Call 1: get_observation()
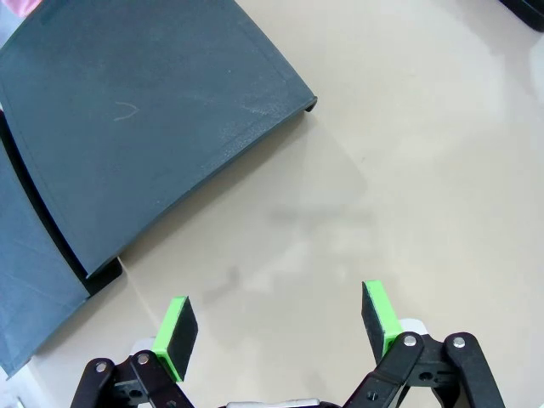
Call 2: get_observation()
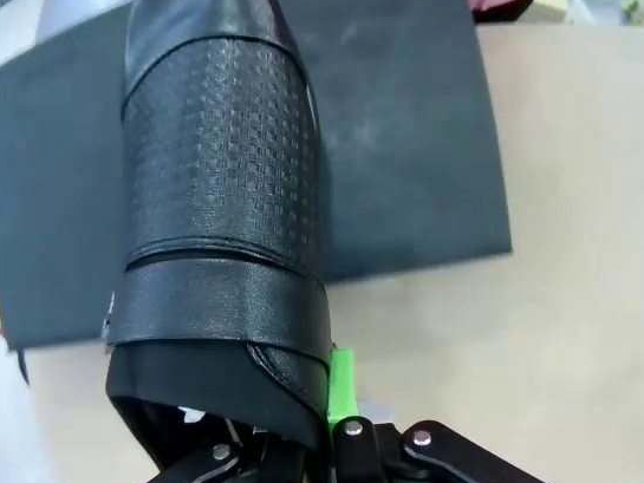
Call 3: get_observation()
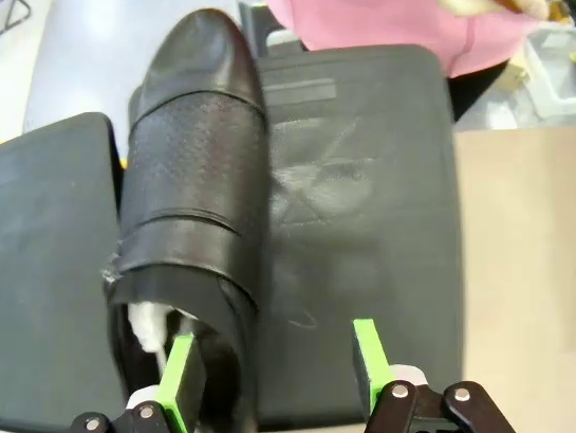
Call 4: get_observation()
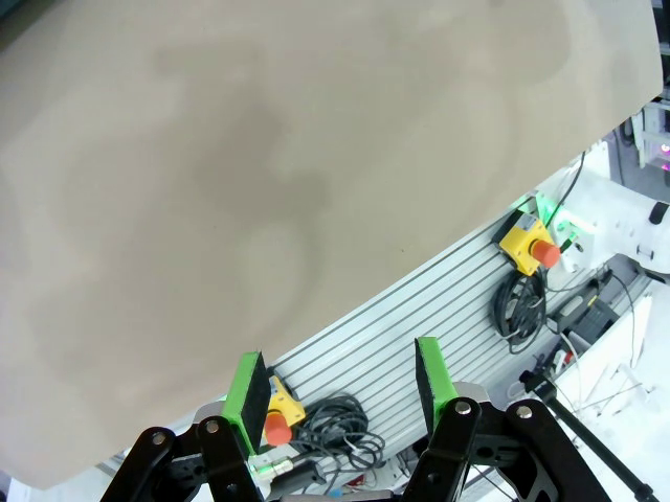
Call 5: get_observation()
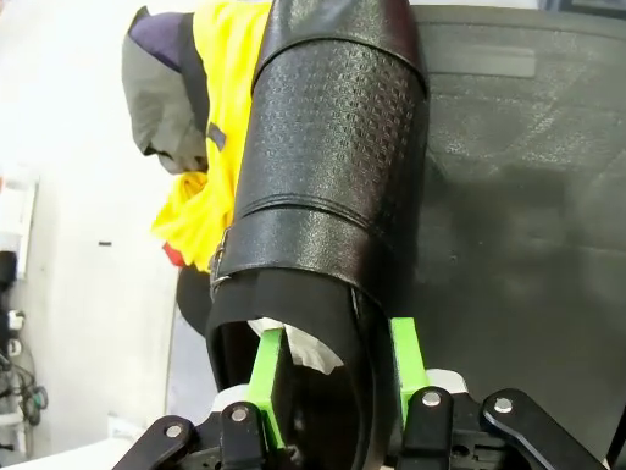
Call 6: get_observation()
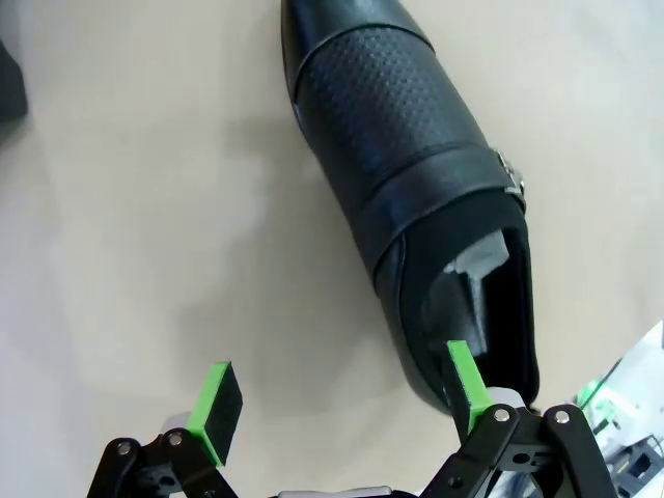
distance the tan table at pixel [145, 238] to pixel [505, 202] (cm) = 18.8
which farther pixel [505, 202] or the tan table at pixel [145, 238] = tan table at pixel [145, 238]
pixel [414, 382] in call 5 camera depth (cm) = 10.8
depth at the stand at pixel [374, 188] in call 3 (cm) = 23.4
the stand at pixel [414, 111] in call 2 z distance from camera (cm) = 28.1
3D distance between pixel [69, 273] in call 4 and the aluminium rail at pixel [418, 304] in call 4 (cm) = 49.5
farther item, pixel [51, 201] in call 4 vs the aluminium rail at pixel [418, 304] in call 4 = aluminium rail at pixel [418, 304] in call 4
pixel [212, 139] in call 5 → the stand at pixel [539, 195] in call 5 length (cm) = 54.6
